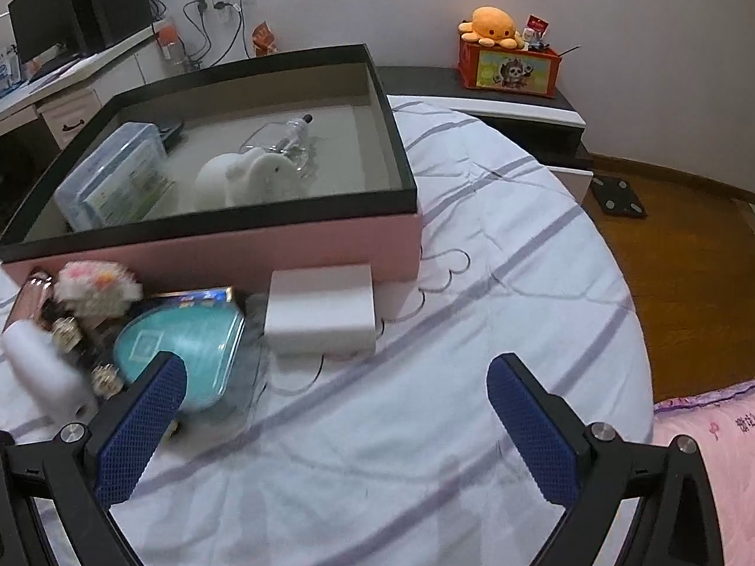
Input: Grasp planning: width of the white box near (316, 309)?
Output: 4.8cm
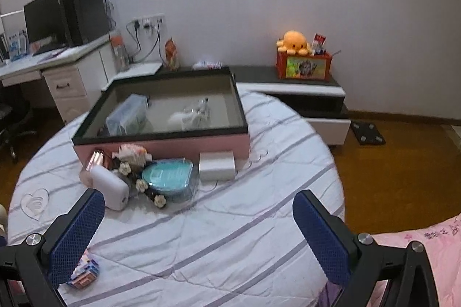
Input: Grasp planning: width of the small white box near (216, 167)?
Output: 4.9cm
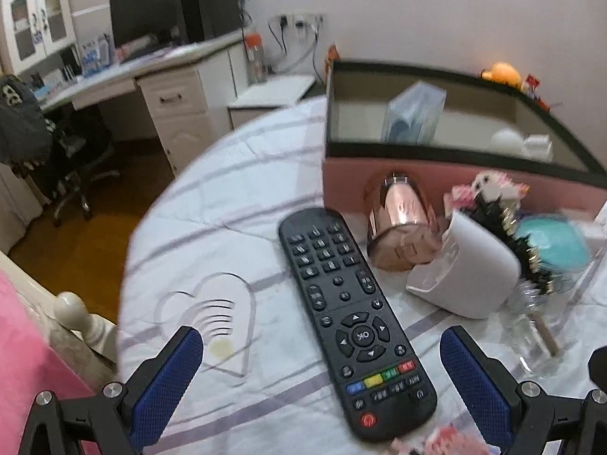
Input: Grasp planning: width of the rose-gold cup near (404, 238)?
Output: 4.1cm
